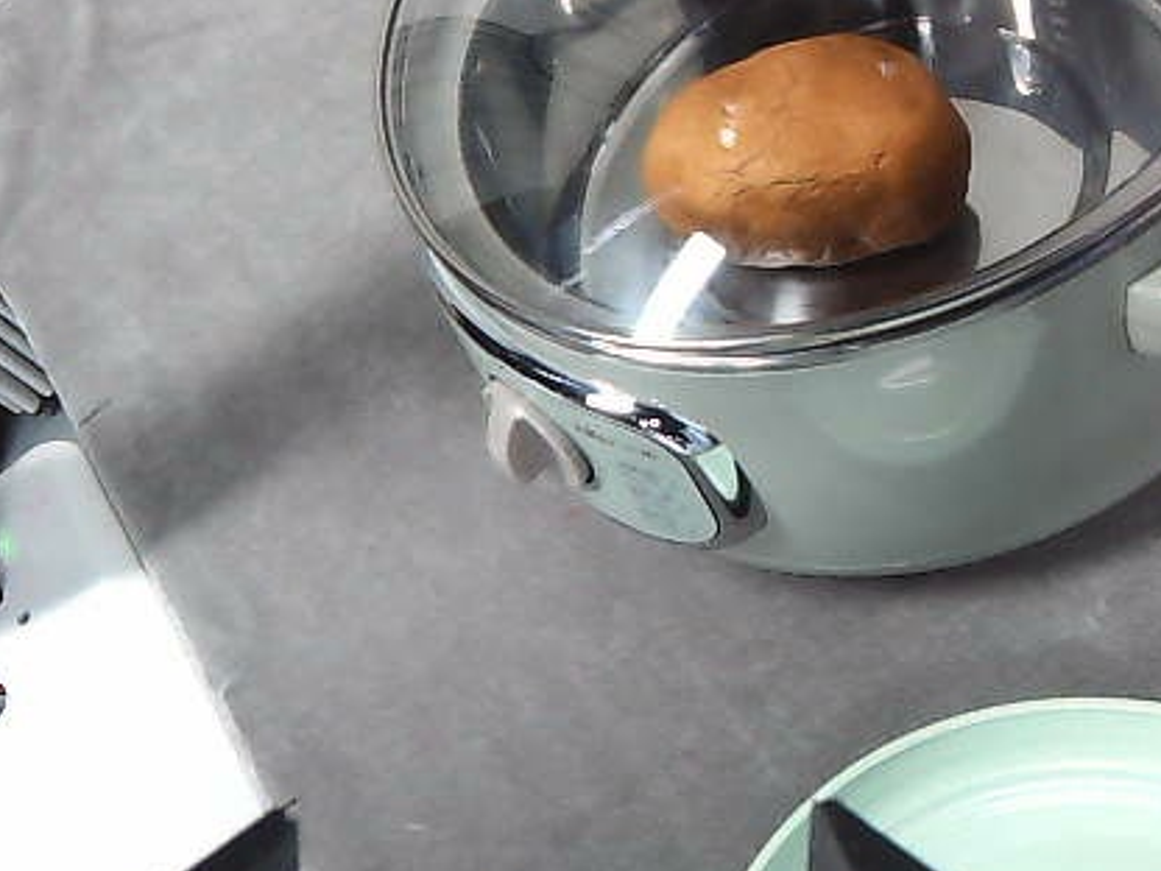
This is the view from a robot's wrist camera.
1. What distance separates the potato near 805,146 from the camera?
34.2 centimeters or so.
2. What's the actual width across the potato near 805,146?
Somewhere near 6.0 centimeters.
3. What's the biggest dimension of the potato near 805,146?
I make the potato near 805,146 about 9.1 centimeters.
